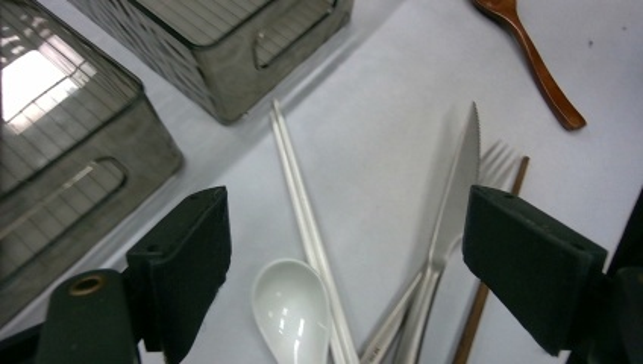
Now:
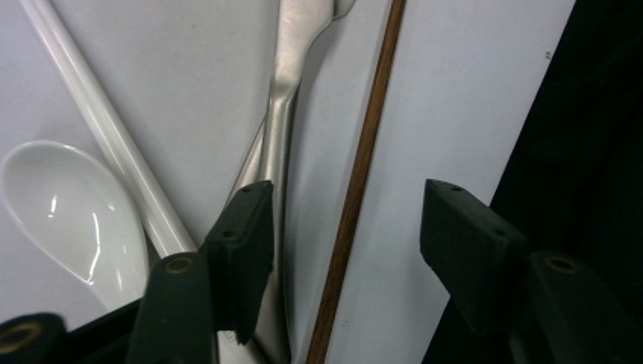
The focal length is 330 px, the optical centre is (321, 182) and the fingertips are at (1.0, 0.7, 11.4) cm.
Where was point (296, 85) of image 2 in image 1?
[444, 266]
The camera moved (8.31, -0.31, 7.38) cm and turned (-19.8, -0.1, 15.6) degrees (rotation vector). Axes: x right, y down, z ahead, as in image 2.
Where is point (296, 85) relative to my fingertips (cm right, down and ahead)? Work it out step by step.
Same point in image 1: (444, 266)
Lens distortion: small
Without the rotation = (444, 266) rotated by (19.8, 0.1, -15.6) degrees = (446, 116)
Parallax in x = 446 − 296 = 150 px
Pixels from centre = 446 − 321 = 125 px
Depth = (focal length × move right − pixels from centre × move ahead) ÷ parallax = (330 × 8.31 − 125 × 7.38) ÷ 150 = (2742.3 − 922.5) ÷ 150 = 1819.8 ÷ 150 = 12.1 cm
Right of the camera = (x − centre x) × depth ÷ focal length = (296 − 321) × 12.1 ÷ 330 = -0.9 cm
Down from the camera = (y − centre y) × depth ÷ focal length = (85 − 182) × 12.1 ÷ 330 = -3.6 cm
From the fingertips = (right, down, depth) − fingertips = (-0.9, -3.6, 12.1) − (1.0, 0.7, 11.4) = (-1.9, -4.3, 0.7) cm
Between the fingers? no
